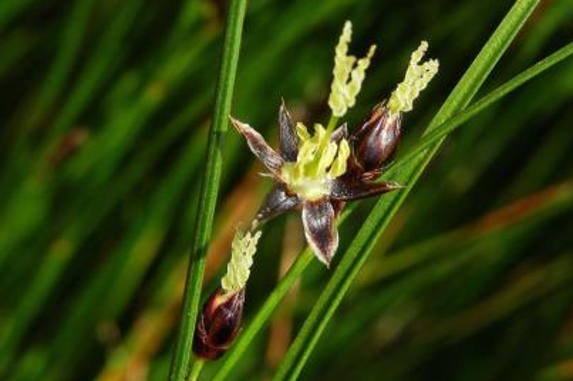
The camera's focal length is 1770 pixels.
The green flower center: more than 200 millimetres from the lens or not? Answer: No.
Work out how far the dark brown seed capsule @ (218, 324) is from the camera's viewpoint. In mm, please. Answer: Approximately 88 millimetres.
Depth of the flower @ (336, 151) from the viewer (mm)? Answer: Depth: 89 millimetres.
Report the depth value at the surface at (565, 367). In mm, please. Answer: The surface at (565, 367) sits about 152 millimetres away.
camera to the surface at (303, 147) distance pls
In mm, please. Answer: Its depth is about 90 millimetres.
